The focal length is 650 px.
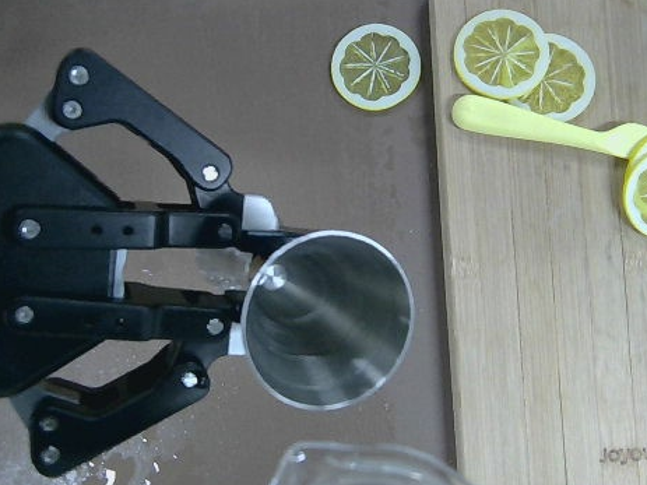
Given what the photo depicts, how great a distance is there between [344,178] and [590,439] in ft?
0.73

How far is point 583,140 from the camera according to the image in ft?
1.32

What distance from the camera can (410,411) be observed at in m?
0.42

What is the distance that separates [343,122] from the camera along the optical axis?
42.8cm

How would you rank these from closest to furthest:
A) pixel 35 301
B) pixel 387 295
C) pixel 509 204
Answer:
pixel 35 301 < pixel 387 295 < pixel 509 204

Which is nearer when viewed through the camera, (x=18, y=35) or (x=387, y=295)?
(x=387, y=295)

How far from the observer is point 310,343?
0.739 feet

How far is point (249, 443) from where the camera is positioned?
16.54 inches

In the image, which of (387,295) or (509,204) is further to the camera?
(509,204)

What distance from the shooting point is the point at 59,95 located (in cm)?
18.4

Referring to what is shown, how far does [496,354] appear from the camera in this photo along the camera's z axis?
40.7 centimetres

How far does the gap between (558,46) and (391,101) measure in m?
0.11

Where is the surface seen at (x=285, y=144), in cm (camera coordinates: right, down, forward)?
(-2.5, -6.5, 42.7)

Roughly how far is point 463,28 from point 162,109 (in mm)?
273

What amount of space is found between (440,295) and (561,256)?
78 mm

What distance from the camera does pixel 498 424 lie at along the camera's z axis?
0.41 meters

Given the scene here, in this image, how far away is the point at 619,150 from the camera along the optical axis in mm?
403

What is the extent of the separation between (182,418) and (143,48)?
0.25m

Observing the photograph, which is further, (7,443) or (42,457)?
(7,443)

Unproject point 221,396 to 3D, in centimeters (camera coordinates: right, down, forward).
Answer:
(-6.6, 10.0, 42.1)

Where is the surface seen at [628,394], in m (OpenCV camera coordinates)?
(0.188, 0.094, 0.406)

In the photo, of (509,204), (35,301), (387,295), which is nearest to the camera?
(35,301)

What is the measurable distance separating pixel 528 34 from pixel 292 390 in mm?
303
